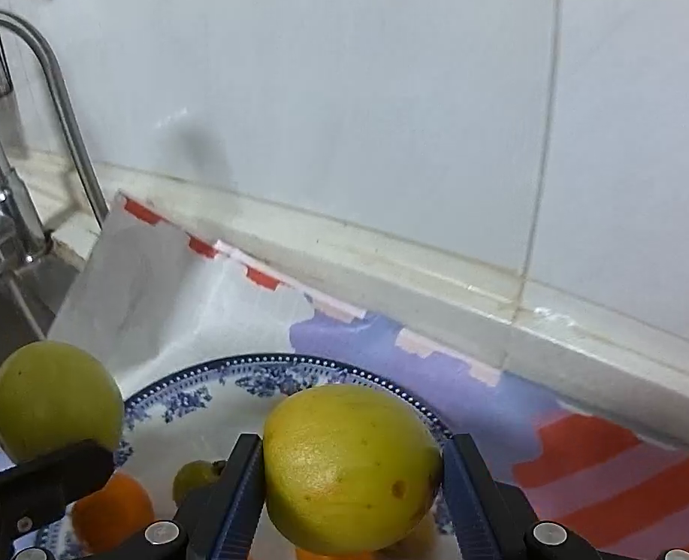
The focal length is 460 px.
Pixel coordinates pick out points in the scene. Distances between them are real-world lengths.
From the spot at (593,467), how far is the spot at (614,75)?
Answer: Around 17.7cm, point to point.
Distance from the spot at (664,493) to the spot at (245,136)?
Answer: Just about 31.3cm.
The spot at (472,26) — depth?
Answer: Roughly 16.3cm from the viewpoint.
